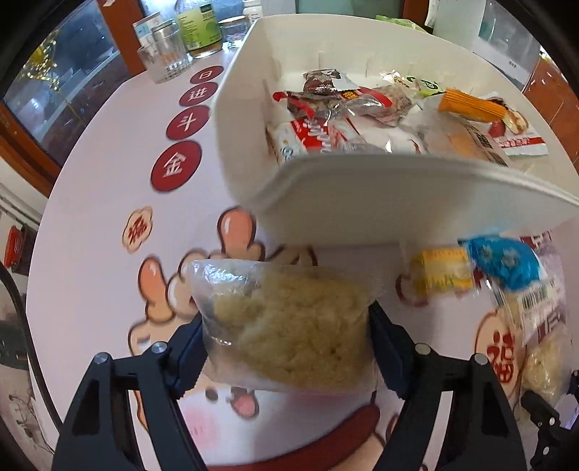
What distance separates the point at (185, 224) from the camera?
about 15.3 centimetres
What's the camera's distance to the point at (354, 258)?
about 13.5 centimetres
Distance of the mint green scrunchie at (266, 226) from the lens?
not in frame
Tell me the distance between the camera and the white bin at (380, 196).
about 7.5 centimetres
